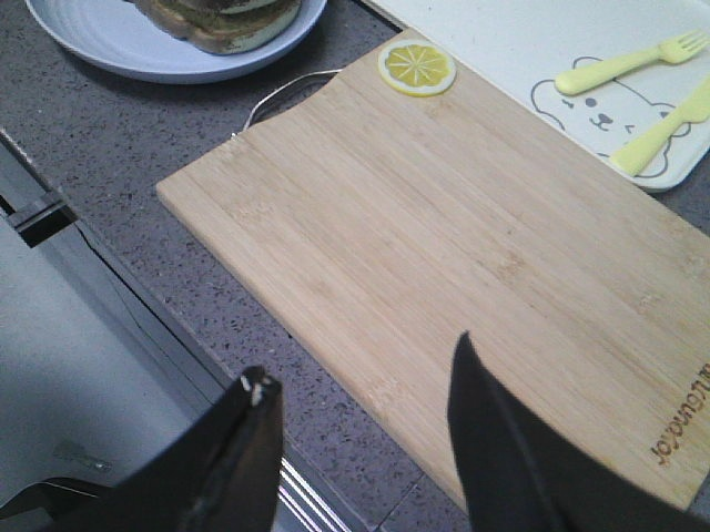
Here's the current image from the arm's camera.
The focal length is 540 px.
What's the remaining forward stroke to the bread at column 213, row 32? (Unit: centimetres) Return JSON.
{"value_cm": 33.8}

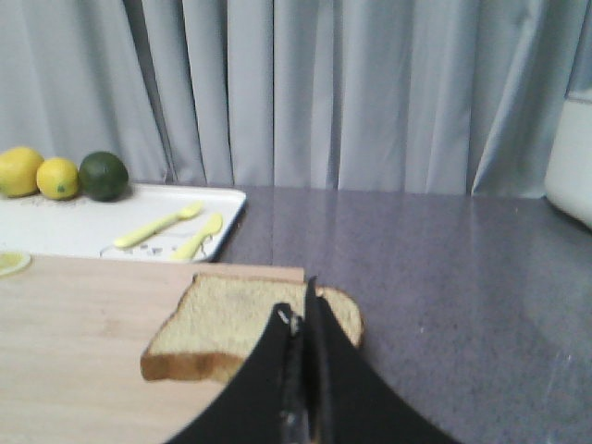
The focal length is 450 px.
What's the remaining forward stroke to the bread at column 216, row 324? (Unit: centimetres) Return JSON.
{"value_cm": 18.0}

